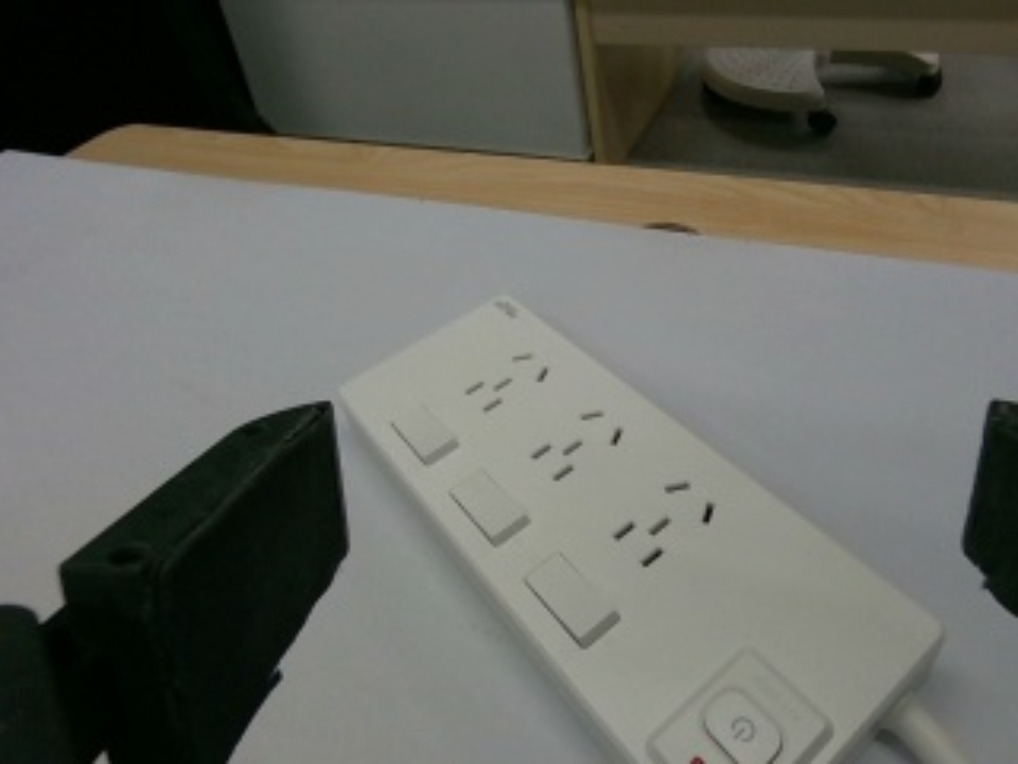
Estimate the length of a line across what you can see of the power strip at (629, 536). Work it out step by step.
Physical span ≈ 8.5 cm
Edge pixels: (540, 653), (701, 444)
Span in the image = √((701 − 540)² + (653 − 444)²) = 264 px
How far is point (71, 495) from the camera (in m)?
0.284
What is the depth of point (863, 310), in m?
0.307
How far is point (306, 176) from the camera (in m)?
0.511
